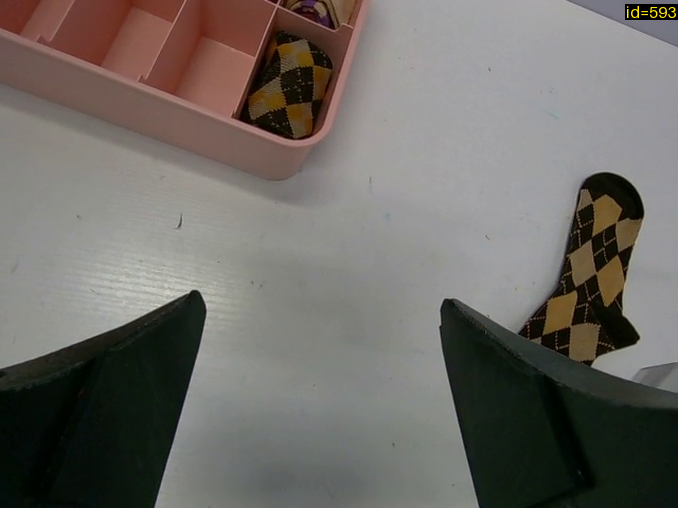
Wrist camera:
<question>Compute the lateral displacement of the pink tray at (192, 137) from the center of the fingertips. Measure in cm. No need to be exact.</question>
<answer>It comes to 10 cm to the left.</answer>
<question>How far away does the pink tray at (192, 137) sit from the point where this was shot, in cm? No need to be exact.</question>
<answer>The depth is 30 cm.</answer>
